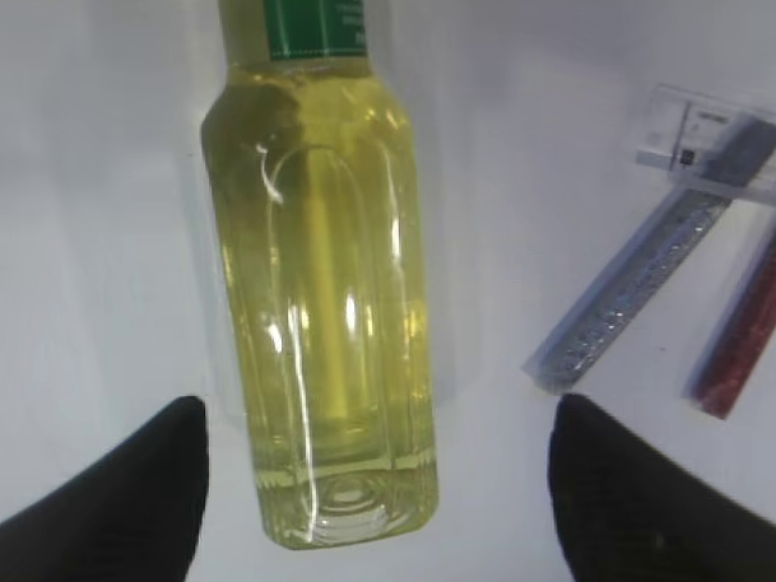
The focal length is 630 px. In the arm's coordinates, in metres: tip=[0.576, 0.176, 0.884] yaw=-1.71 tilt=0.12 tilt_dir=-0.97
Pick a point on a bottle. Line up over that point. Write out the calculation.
Bottle: pixel (320, 296)
Going straight down, the gripper lands at: (358, 323)
Error right in the image ≈ -0.011 m
Error up in the image ≈ 0.009 m
Image right, in the arm's axes = (cos(yaw), sin(yaw)) = (cos(-1.71), sin(-1.71)) = (-0.139, -0.990)
Image up, in the arm's axes = (-sin(yaw), cos(yaw)) = (0.990, -0.139)
Move = error right × image right + error up × image up = -0.011 × (-0.139, -0.990) + 0.009 × (0.990, -0.139) = (0.010, 0.010) m
Target = tip + move = (0.576, 0.176) + (0.010, 0.010) = (0.586, 0.186) m
Distance to move = √(0.010² + 0.010²) = 0.014 m
Lined up before the move (within 0.02 m)? 0.014 < 0.02, so yes
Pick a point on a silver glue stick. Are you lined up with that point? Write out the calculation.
Silver glue stick: pixel (636, 288)
Going straight down, the gripper lands at: (358, 323)
Error right in the image ≈ 0.110 m
Error up in the image ≈ -0.009 m (as if seen from straight overhead; perspective puts the point's pixel above the landing spot)
Image right, in the arm's axes = (cos(yaw), sin(yaw)) = (cos(-1.71), sin(-1.71)) = (-0.139, -0.990)
Image up, in the arm's axes = (-sin(yaw), cos(yaw)) = (0.990, -0.139)
Move = error right × image right + error up × image up = 0.110 × (-0.139, -0.990) + (-0.009) × (0.990, -0.139) = (-0.024, -0.108) m
Target = tip + move = (0.576, 0.176) + (-0.024, -0.108) = (0.552, 0.068) m
Distance to move = √((-0.024)² + (-0.108)²) = 0.111 m
Lined up (within 0.02 m)? 0.111 ≥ 0.02, so no
